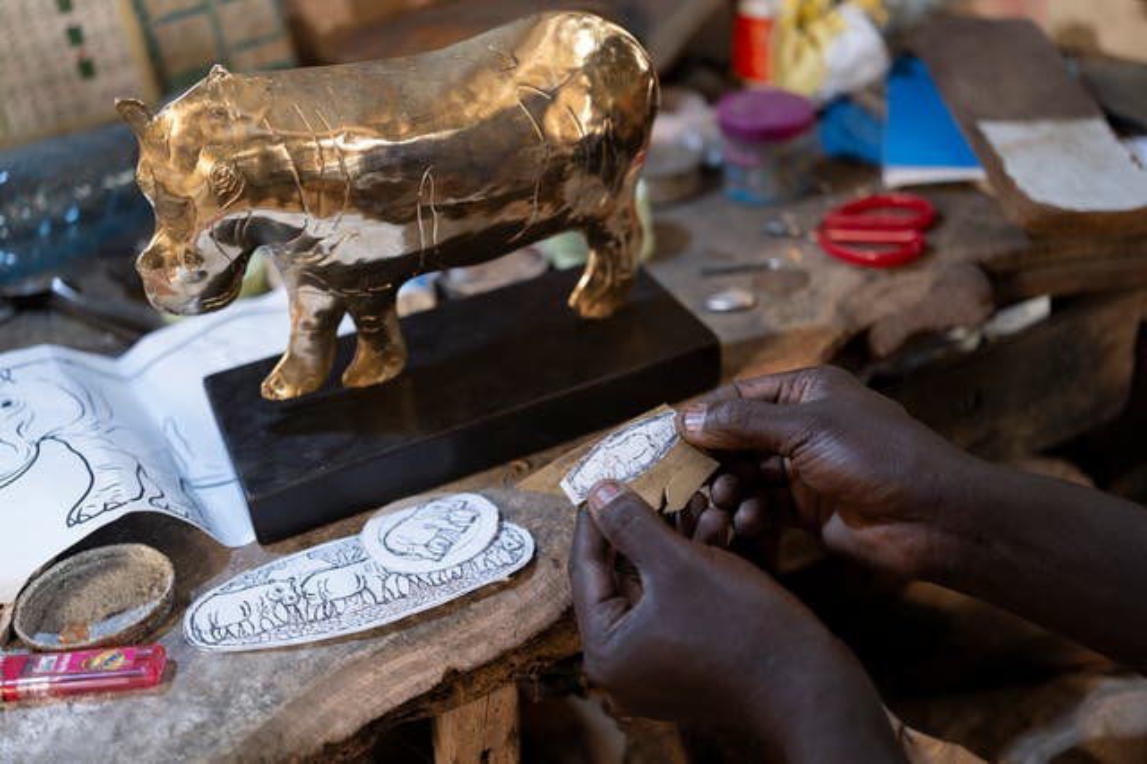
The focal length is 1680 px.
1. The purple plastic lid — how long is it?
I'd guess 65 millimetres.
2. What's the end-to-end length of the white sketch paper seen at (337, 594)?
Roughly 178 millimetres at its longest.
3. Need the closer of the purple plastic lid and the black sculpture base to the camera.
the black sculpture base
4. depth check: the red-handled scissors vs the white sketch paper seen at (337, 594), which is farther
The red-handled scissors is the farther one.
